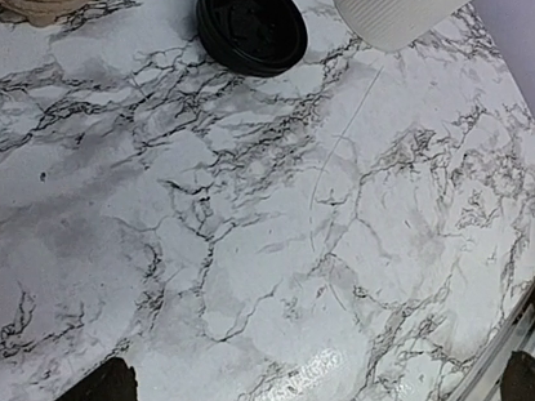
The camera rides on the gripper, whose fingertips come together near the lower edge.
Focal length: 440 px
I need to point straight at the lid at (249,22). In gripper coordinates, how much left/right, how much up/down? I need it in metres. The gripper should go 0.052 m left and 0.049 m up.
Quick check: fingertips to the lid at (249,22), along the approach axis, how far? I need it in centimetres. 27.5 cm more.
